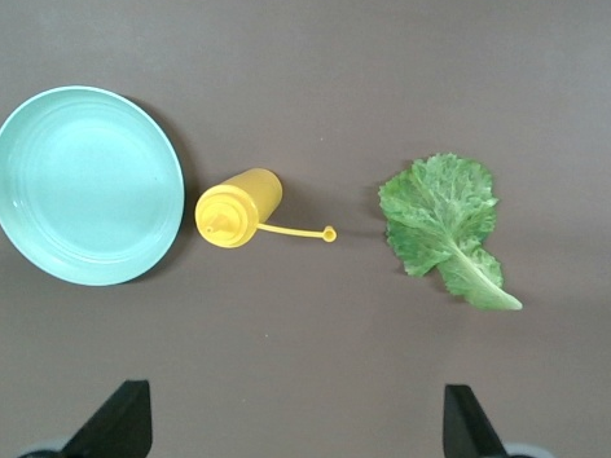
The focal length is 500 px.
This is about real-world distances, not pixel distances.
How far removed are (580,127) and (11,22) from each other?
56.7 cm

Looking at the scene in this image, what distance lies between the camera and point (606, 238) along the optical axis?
48.3cm

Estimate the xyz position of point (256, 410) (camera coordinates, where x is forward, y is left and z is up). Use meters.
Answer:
(0.569, 0.054, -0.203)

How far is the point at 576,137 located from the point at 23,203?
0.56 meters

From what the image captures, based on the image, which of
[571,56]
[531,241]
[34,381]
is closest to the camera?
[571,56]

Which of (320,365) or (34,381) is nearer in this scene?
(320,365)

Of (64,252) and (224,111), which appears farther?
(64,252)

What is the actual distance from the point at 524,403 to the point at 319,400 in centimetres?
22.3

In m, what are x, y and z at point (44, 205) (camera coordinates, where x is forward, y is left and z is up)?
(0.533, 0.270, 0.025)

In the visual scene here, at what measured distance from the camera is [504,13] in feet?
1.47

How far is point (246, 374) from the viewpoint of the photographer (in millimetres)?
560

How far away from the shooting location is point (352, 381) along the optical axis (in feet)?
1.80

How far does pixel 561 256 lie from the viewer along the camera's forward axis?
49.2 cm

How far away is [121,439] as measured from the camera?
0.440ft

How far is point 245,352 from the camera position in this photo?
554 mm

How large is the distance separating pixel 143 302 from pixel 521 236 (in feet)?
1.32

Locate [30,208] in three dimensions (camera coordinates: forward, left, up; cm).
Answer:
(53.2, 28.4, 2.1)

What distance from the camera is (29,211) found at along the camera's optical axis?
0.53 metres

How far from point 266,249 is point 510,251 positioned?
0.25m

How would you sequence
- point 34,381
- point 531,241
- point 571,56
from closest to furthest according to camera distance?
point 571,56, point 531,241, point 34,381

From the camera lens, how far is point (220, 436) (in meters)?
0.58

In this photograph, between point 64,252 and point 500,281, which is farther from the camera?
point 64,252

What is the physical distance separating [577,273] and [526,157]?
133 millimetres
